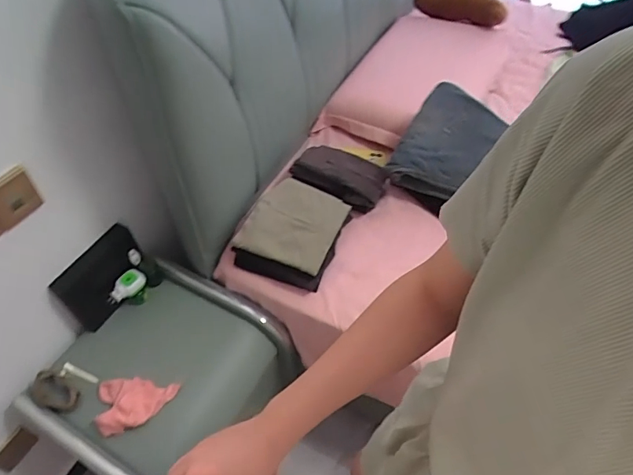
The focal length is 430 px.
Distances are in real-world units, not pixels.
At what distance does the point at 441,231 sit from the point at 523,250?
81.5cm

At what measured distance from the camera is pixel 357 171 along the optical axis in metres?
1.097

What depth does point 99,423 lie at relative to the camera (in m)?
0.837

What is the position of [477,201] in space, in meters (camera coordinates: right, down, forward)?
(0.113, -0.026, 0.312)

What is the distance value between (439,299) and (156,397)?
693 mm

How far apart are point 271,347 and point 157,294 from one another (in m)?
0.307

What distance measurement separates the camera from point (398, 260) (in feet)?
3.364

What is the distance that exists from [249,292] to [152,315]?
23.9 centimetres

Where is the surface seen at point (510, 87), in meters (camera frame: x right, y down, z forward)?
(0.639, -0.497, 1.459)

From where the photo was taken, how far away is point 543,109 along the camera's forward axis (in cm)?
24.6

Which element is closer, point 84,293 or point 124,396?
point 124,396

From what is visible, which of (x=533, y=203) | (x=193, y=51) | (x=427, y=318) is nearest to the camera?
(x=533, y=203)

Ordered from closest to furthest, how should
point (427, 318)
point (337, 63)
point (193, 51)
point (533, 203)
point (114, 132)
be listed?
point (533, 203), point (427, 318), point (193, 51), point (114, 132), point (337, 63)

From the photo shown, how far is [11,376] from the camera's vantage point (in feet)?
3.217

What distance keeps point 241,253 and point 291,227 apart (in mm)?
130

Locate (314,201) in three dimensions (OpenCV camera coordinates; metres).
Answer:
(-0.005, -0.088, 1.034)

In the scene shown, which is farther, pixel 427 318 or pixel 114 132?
pixel 114 132

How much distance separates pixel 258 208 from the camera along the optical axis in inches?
39.35

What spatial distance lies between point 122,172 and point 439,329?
735 mm

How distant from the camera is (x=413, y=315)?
42.8cm

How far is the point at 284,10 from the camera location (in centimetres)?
101.8

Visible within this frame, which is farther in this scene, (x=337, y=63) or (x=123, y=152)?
(x=337, y=63)

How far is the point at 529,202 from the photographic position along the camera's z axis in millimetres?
255
